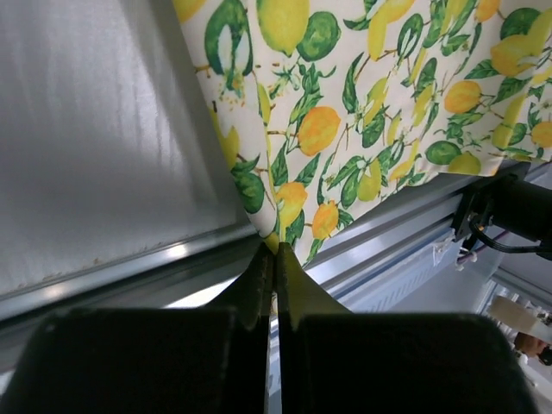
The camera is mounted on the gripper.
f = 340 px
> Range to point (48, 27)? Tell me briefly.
I'd say 8.5 cm.
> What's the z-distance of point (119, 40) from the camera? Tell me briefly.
Roughly 9.6 cm from the viewpoint.
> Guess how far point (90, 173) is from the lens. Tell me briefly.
The camera is 10.7 cm from point (90, 173).
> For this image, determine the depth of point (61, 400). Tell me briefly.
I'd estimate 2.9 cm.
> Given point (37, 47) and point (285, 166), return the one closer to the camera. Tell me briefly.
Point (37, 47), it seems.
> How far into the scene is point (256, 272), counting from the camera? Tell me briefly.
It's roughly 10.6 cm from the lens.
